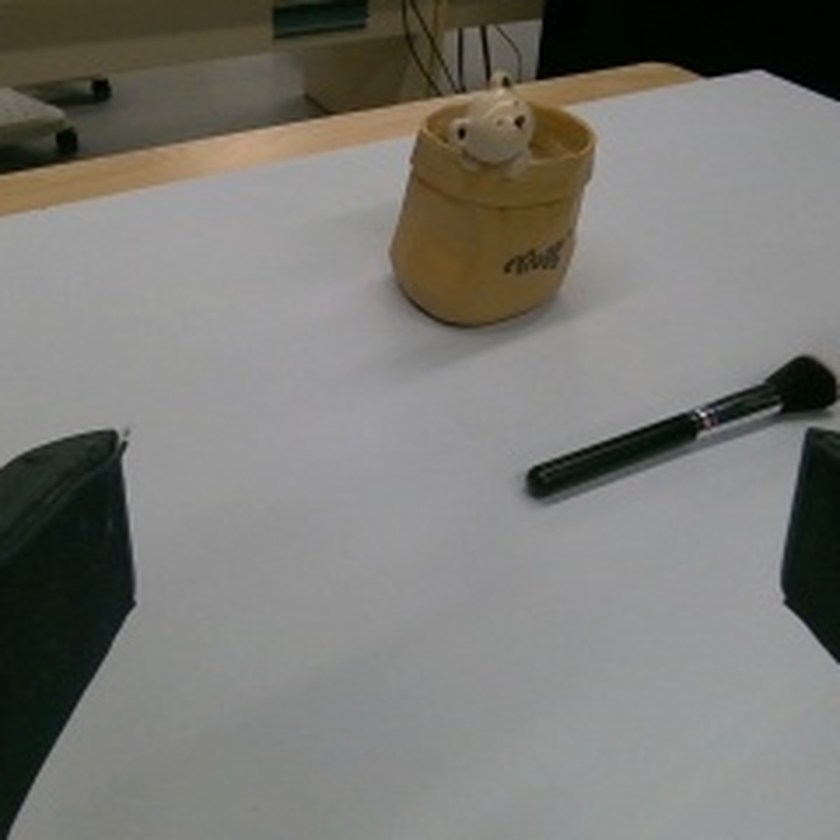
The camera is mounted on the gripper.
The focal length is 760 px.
> Would denying that the cup at 495,218 is to the right of the brush at 666,432 be a mistake? Answer in JSON.
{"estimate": "no"}
> Setting something down next to the cup at 495,218 but not between the cup at 495,218 and the brush at 666,432, which side of the cup at 495,218 should it go, right or left? Answer in JSON.
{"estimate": "left"}
